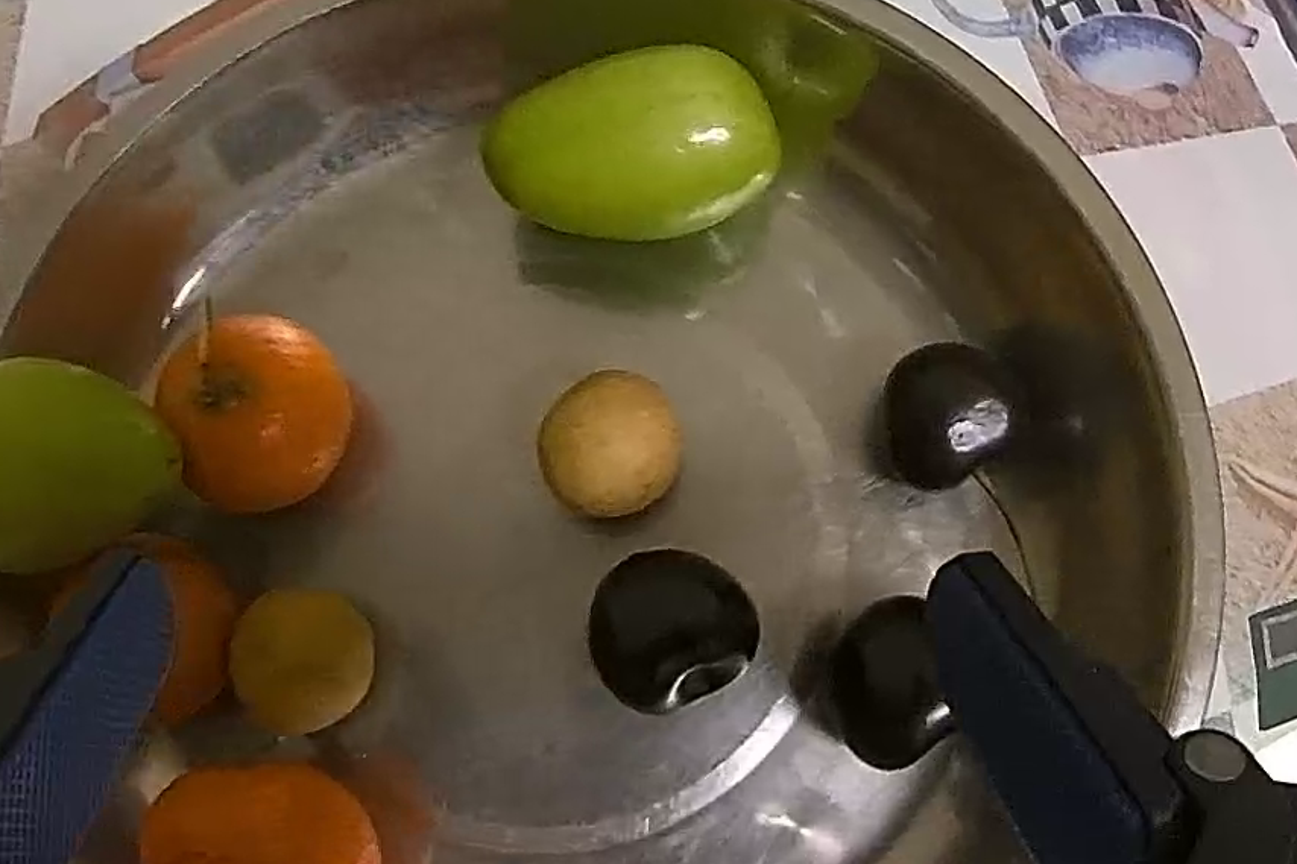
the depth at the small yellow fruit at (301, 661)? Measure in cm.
about 14.6 centimetres

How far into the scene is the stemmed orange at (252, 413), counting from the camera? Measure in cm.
about 15.4 centimetres

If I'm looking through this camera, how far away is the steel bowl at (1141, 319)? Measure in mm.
about 134 millimetres

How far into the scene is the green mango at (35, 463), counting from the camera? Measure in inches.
about 5.3 inches

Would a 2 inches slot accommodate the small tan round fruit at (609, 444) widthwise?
yes

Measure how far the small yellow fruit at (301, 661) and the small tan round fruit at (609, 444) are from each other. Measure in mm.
about 64 millimetres

